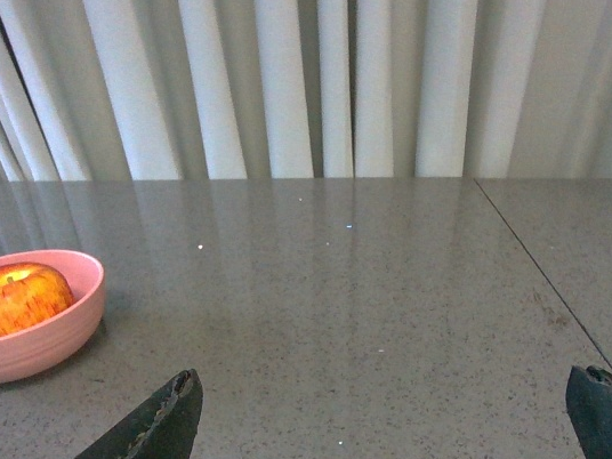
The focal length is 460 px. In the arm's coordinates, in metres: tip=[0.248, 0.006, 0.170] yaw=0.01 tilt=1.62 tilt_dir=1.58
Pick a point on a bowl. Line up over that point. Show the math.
Bowl: at (37, 341)
Spot straight below the gripper: below the image
Gap right in the image ≈ -0.201 m
Gap up in the image ≈ 0.155 m
Image right, in the arm's axes = (cos(yaw), sin(yaw)) = (cos(0.01), sin(0.01)) = (1.000, 0.010)
Image up, in the arm's axes = (-sin(yaw), cos(yaw)) = (-0.010, 1.000)
Move = gap right × image right + gap up × image up = -0.201 × (1.000, 0.010) + 0.155 × (-0.010, 1.000) = (-0.203, 0.153) m
Goal = tip + move = (0.248, 0.006) + (-0.203, 0.153) = (0.045, 0.159) m
Distance to move = √((-0.203)² + 0.153²) = 0.254 m
Lined up before moving (within 0.02 m)? 0.254 ≥ 0.02, so no
